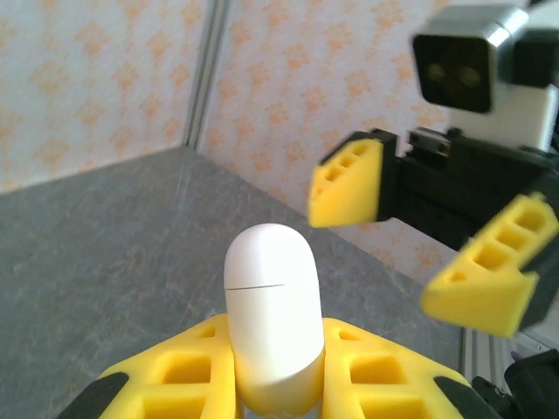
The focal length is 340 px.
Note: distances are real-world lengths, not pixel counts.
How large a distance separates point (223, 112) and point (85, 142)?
0.32 m

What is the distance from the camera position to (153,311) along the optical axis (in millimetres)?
433

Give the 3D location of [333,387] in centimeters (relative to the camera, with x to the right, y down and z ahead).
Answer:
(1.0, 3.1, 6.0)

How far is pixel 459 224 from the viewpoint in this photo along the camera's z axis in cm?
20.2

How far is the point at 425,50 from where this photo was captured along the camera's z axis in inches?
6.37

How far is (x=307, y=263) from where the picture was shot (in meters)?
0.07

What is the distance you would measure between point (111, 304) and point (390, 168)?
0.37 meters

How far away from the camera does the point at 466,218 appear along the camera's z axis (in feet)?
0.65

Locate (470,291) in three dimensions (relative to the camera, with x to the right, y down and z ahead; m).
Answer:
(0.074, 0.031, 0.130)

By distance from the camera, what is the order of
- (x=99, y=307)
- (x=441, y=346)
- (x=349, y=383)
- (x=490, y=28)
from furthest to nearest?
1. (x=441, y=346)
2. (x=99, y=307)
3. (x=490, y=28)
4. (x=349, y=383)

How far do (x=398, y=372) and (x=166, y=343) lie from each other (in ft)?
0.16

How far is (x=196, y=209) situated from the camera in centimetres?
64.1

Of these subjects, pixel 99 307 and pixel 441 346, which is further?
pixel 441 346

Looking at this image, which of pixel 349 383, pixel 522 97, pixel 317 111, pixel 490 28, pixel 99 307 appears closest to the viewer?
pixel 349 383

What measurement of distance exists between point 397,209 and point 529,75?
4.41 inches

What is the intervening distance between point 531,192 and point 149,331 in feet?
1.31

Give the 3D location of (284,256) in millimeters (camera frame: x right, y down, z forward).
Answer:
(2, 10, 72)

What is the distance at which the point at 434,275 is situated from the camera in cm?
71.0

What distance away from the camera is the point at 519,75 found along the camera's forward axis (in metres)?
0.15

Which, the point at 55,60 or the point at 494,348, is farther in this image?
the point at 494,348

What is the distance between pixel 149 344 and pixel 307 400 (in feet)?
1.24

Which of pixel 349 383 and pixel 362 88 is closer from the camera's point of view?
pixel 349 383

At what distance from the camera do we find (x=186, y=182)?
2.309 ft
